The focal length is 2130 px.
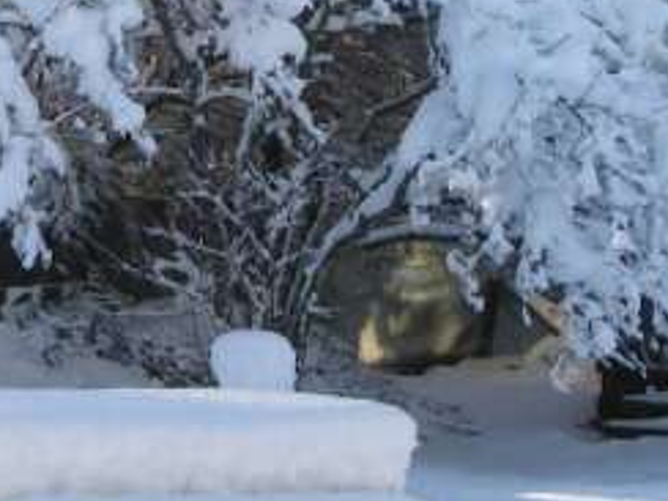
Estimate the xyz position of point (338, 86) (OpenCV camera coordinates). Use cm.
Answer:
(3, -119, 1547)

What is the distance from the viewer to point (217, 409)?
7.43 metres

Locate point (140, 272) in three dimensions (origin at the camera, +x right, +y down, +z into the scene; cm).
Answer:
(-135, 16, 1486)

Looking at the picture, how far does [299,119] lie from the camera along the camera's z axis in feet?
44.4

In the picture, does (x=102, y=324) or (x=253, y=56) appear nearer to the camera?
(x=253, y=56)

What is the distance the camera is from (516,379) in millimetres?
19879

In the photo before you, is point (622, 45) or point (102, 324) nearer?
point (622, 45)

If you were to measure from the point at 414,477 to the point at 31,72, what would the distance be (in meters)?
3.53

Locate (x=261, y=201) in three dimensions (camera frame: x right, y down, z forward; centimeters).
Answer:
(-49, -33, 1440)

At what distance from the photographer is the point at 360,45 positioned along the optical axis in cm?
1519

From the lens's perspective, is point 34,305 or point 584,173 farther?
point 34,305

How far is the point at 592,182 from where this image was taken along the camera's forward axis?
1243 cm

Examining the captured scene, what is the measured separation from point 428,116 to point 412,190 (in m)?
0.49

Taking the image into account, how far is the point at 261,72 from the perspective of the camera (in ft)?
42.5

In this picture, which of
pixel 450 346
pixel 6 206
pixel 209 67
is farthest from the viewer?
pixel 450 346

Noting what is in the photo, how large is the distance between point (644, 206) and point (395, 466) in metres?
5.85

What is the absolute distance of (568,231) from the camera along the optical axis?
12897mm

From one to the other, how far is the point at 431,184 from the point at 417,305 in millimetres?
7381

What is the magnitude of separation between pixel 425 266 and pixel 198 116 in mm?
6435

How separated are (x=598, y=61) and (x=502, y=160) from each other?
934 millimetres

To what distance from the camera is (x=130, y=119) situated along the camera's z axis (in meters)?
12.1

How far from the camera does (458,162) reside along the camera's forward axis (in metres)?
12.9

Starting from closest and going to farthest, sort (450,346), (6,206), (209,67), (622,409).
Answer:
(6,206), (209,67), (622,409), (450,346)
